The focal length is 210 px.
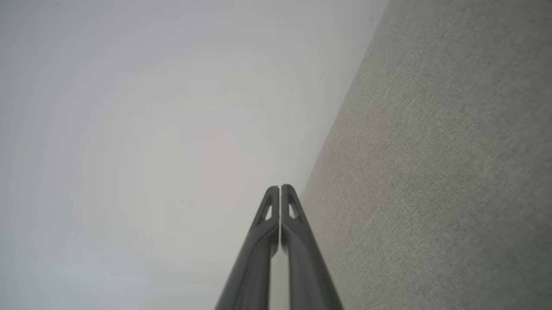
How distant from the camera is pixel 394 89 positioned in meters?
0.223

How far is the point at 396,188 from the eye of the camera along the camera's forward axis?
0.191 meters

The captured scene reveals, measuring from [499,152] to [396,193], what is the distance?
79 mm

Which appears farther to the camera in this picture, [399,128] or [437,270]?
[399,128]

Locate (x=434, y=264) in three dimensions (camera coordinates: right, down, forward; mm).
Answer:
(112, 66, 146)

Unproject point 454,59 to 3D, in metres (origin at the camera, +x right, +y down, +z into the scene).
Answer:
(0.137, -0.086, 0.158)

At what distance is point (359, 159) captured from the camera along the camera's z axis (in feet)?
0.856

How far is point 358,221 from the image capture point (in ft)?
0.773

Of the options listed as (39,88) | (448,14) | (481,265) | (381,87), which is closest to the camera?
(481,265)

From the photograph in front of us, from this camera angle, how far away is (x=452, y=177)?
0.477 ft

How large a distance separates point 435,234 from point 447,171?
0.046 metres

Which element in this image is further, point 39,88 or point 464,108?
point 39,88

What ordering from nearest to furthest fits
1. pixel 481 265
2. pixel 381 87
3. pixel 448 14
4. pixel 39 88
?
pixel 481 265, pixel 448 14, pixel 381 87, pixel 39 88

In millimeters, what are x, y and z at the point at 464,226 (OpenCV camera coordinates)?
(121, 36, 133)

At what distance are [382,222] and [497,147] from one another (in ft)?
0.342

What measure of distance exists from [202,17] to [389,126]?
43.1 centimetres

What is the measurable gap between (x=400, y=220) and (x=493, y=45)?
140mm

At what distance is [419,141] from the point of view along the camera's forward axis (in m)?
0.177

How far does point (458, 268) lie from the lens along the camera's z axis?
0.432ft

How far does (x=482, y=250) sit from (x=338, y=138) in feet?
0.775

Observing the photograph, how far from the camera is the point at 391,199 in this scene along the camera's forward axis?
0.638ft

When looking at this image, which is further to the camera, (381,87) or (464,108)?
(381,87)

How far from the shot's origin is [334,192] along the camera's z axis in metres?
0.309
